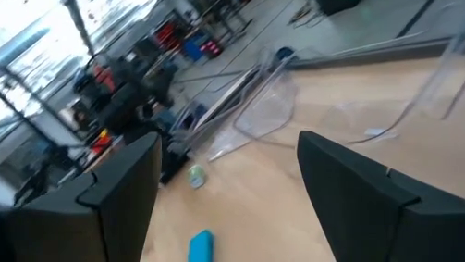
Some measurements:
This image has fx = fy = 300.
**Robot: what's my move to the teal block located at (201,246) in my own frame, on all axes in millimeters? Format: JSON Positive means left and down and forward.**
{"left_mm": 16, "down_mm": 289, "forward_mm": 218}

